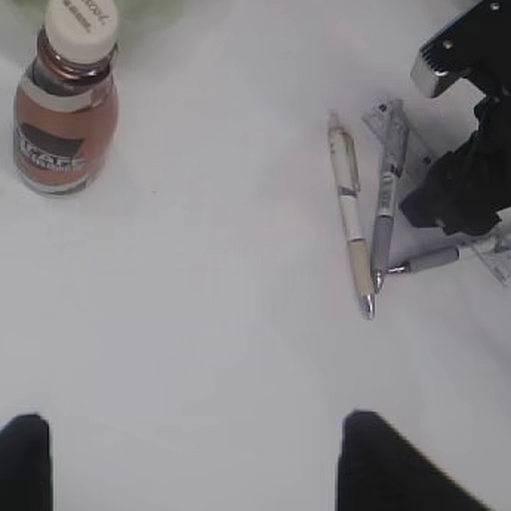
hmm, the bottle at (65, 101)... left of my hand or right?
Left.

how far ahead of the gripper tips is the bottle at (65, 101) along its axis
26.6 cm.

